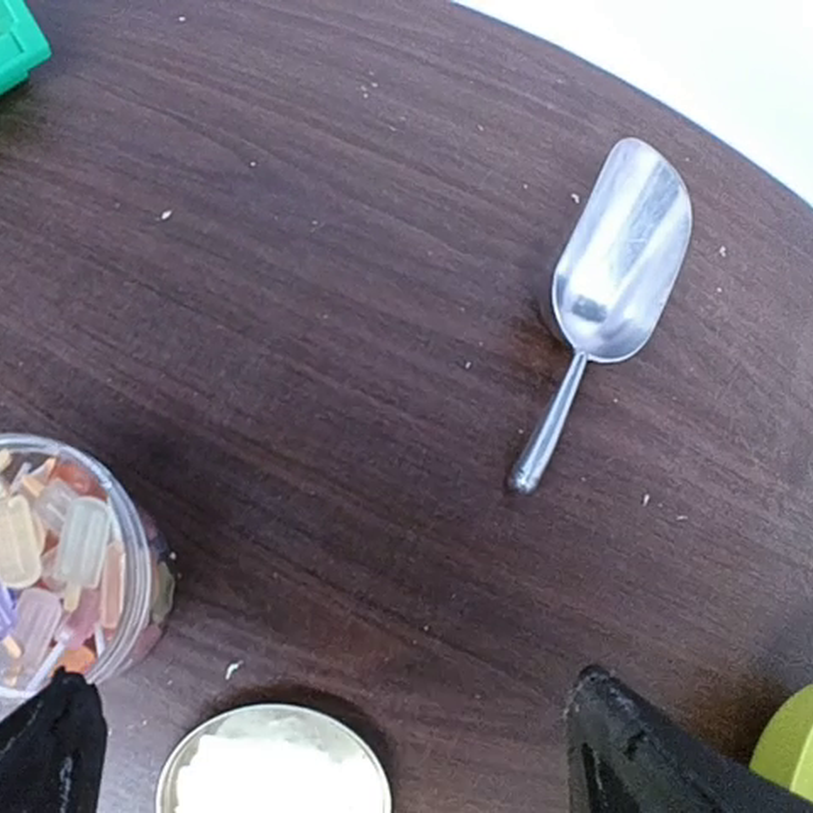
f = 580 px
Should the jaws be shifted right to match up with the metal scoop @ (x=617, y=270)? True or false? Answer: true
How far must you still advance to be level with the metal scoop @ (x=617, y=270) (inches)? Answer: Close to 6.7 inches.
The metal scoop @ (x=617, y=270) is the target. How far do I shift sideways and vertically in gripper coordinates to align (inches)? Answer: It's 5.0 inches right and 1.9 inches up.
